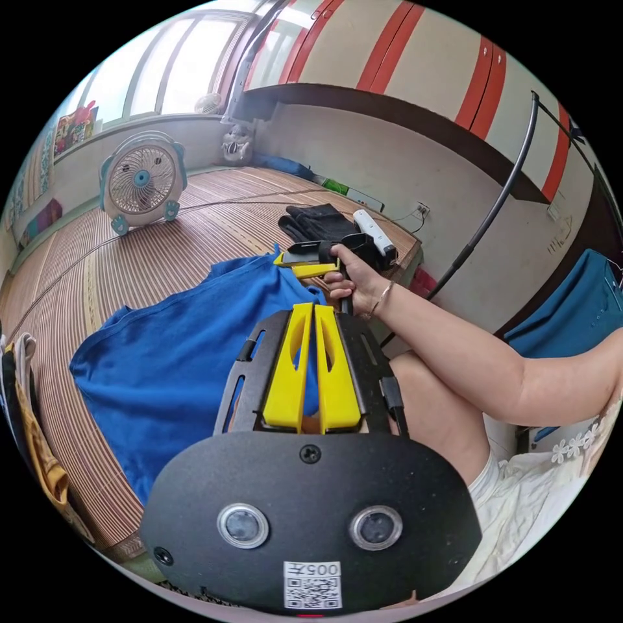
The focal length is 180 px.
the surface at 158,398 z-depth (centimetres)	20.2
deeper object, the surface at 213,184 vs the surface at 447,240	surface at 447,240
the surface at 152,343 depth value (centimetres)	25.4
distance from the surface at 447,240 to the surface at 152,343 (centimetres)	171.2
